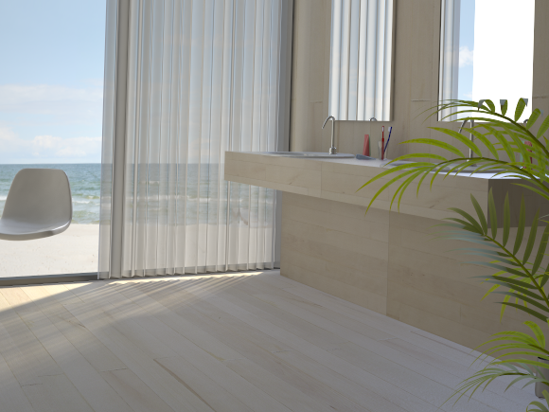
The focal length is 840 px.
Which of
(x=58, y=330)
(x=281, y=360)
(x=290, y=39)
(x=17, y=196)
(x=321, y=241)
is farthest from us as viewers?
(x=290, y=39)

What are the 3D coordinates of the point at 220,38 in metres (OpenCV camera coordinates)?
(-0.33, -1.03, 5.08)

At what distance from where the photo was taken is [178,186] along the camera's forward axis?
5103 millimetres

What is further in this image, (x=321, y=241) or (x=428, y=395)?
(x=321, y=241)

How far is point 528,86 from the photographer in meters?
3.47

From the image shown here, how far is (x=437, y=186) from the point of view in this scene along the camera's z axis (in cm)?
319

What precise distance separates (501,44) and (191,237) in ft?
7.60

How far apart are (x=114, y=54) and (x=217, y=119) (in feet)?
2.45

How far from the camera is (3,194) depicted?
14.6m

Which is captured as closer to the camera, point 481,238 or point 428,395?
point 481,238

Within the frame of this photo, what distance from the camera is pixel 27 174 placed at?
14.9 feet

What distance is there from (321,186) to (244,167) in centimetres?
91

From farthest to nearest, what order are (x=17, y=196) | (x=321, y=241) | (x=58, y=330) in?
(x=321, y=241) → (x=17, y=196) → (x=58, y=330)

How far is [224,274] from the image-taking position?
5.32m

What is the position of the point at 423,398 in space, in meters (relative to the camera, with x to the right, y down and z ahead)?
(0.52, 0.67, 3.00)

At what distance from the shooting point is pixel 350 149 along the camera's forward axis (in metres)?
4.79

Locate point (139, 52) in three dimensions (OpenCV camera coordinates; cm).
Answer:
(-79, -90, 489)

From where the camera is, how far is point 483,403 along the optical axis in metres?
2.95

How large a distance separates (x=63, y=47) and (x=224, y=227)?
10.4 metres

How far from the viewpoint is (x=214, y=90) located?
5.13m

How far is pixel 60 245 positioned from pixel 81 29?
3.79m

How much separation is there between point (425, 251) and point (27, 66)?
39.1 ft

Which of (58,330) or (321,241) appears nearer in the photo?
(58,330)
